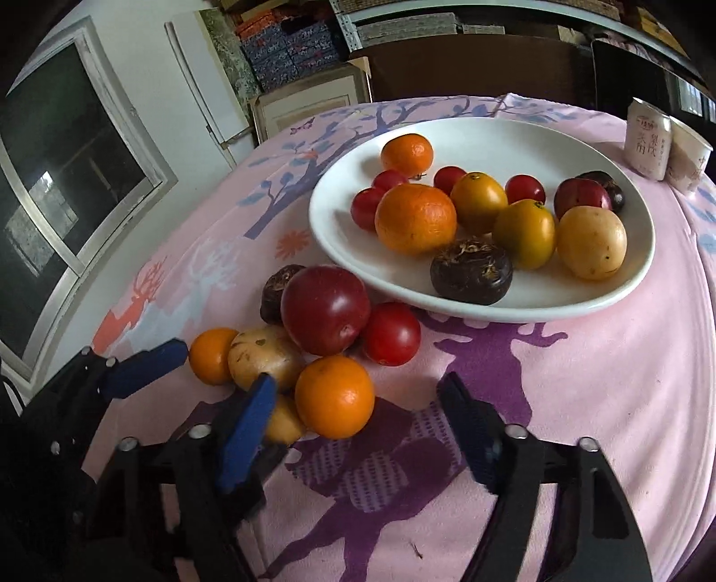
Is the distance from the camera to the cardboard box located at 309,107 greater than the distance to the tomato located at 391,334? Yes
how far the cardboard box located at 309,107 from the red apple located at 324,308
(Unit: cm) 124.6 cm
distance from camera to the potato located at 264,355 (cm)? 12.6 cm
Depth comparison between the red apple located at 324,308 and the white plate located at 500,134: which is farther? The white plate
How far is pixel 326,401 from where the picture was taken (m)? 0.104 m
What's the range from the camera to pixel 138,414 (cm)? 16.4 cm
